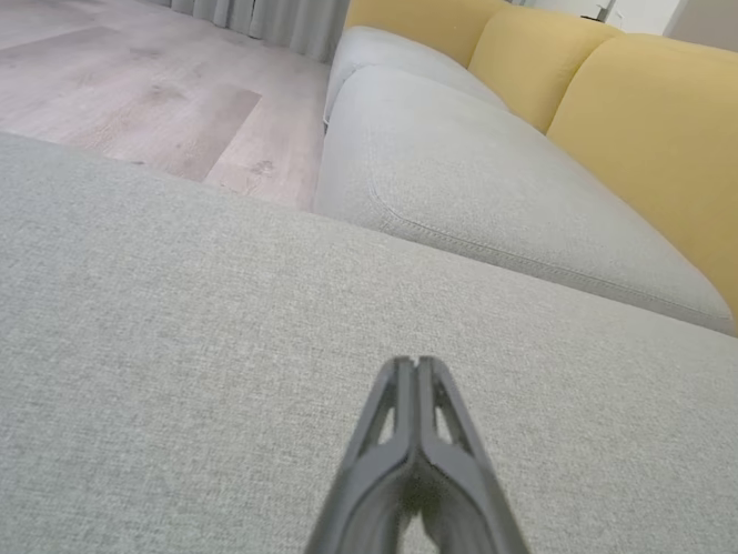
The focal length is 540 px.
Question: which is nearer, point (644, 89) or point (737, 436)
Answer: Point (737, 436).

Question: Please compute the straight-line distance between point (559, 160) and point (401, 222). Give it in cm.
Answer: 63.0 centimeters.

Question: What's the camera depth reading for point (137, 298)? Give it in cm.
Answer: 25.4 centimeters.

